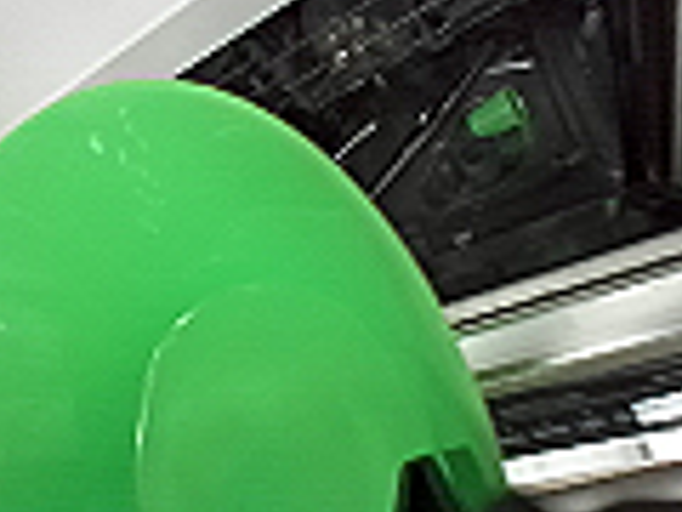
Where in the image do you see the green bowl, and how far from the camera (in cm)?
[156,332], 20.1 cm

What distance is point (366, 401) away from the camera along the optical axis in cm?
16.0

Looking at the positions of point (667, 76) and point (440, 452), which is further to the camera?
point (667, 76)

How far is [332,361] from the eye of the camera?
17.3cm

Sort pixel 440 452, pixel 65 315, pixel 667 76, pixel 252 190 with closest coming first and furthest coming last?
pixel 440 452 < pixel 252 190 < pixel 65 315 < pixel 667 76

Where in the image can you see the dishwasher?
(457, 76)

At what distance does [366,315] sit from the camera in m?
0.145

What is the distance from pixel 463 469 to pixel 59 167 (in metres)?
0.151

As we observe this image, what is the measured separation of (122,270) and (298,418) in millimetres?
83

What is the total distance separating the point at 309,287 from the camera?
0.563 ft

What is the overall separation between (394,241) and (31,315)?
5.55 inches

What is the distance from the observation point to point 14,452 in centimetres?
18.2

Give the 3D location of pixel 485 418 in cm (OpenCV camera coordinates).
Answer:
(3.1, 3.4, 10.7)

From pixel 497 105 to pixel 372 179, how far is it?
219mm

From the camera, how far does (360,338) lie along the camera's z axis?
154 mm

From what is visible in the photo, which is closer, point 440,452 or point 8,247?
point 440,452

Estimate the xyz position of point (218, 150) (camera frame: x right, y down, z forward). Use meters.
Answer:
(-0.035, -0.030, 0.149)

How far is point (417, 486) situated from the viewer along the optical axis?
0.106m

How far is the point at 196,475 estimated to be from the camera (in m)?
0.190
